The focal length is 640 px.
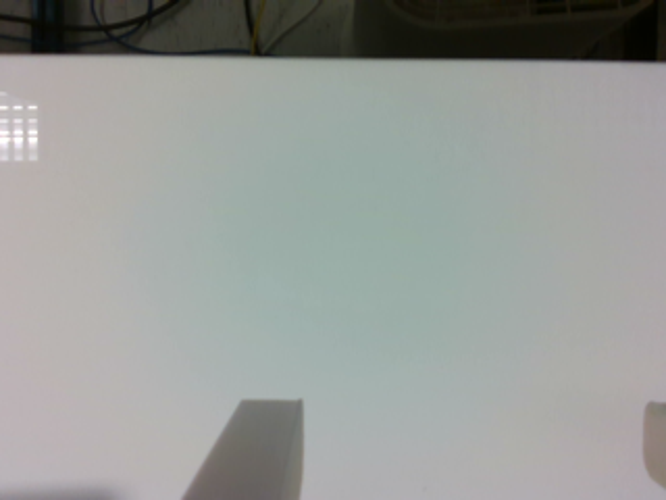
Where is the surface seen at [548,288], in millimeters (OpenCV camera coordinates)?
(103, 19, 308)

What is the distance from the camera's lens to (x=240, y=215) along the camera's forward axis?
1.004 feet

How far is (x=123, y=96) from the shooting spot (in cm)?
30.4

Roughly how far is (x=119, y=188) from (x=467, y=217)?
0.167 m

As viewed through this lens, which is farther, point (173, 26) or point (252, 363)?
point (173, 26)

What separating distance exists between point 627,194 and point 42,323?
0.286 metres

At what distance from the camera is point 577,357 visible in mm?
309

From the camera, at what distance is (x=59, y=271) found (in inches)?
12.07

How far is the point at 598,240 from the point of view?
12.10 inches

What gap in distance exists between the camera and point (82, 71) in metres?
0.303

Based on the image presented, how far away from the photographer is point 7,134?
304 mm

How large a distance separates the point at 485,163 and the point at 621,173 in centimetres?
6.4

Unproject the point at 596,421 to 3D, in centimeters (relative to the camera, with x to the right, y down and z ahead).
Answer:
(12.6, 8.3, 31.0)

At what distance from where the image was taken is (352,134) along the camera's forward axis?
0.305 metres

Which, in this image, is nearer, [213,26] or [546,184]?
[546,184]

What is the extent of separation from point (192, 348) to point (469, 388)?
5.31 inches

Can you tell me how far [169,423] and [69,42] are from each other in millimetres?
1142

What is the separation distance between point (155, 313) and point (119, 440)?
64 mm

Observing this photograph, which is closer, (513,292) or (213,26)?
(513,292)

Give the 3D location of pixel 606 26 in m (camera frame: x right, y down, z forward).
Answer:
(0.355, -0.290, 0.839)

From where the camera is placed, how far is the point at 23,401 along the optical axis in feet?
1.013
